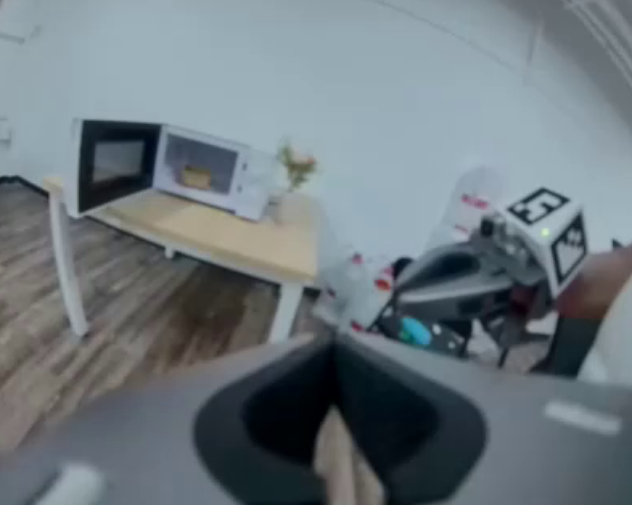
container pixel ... (195, 179)
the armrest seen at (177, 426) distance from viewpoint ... not visible
